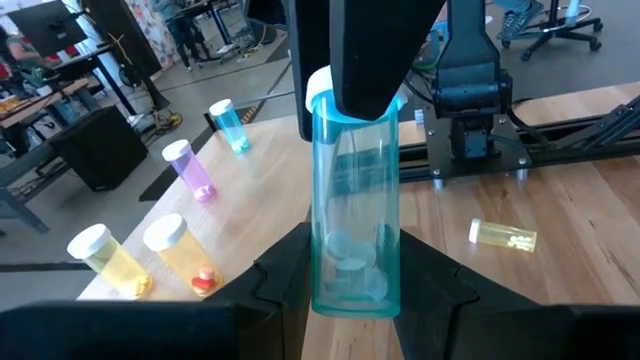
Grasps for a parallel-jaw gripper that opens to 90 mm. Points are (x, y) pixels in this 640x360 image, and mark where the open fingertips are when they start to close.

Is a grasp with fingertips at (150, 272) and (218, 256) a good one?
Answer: Yes

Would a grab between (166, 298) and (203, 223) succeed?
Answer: Yes

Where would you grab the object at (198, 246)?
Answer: [[168, 283], [202, 234]]

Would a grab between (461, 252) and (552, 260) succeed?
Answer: No

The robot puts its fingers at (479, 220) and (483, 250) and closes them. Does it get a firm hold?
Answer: Yes

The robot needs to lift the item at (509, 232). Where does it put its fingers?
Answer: [[460, 237], [546, 239]]

